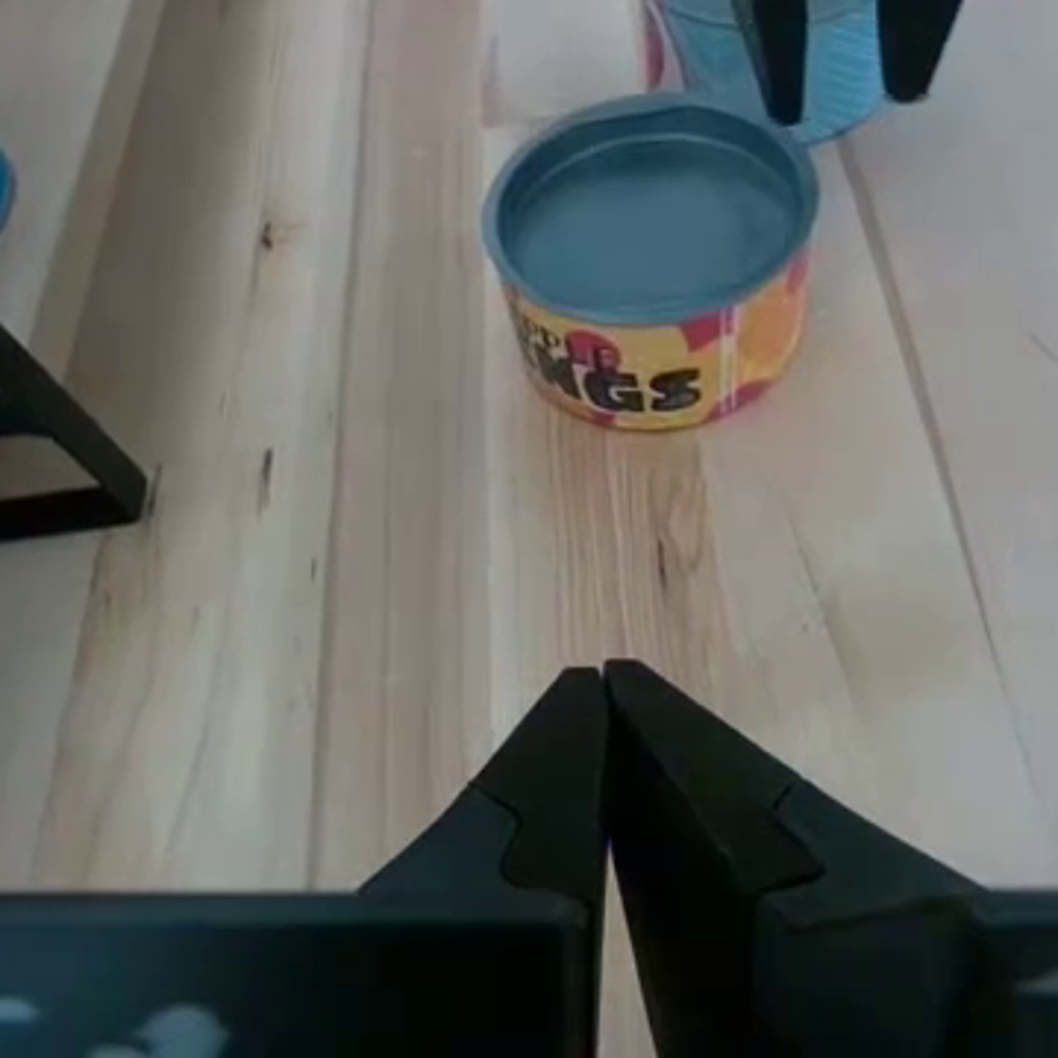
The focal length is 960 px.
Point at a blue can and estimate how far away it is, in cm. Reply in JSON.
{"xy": [697, 48], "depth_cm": 21.2}
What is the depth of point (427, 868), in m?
0.061
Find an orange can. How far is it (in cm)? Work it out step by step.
Location: (653, 204)
Endpoints: (650, 98), (650, 427)
Size in the image = 427 − 98 = 329 px
Physical size ≈ 7.1 cm
Depth = focal length × physical size / size in the image = 960 × 7.1 / 329 = 20.7 cm
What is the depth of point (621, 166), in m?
0.201
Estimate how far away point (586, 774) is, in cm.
7.6
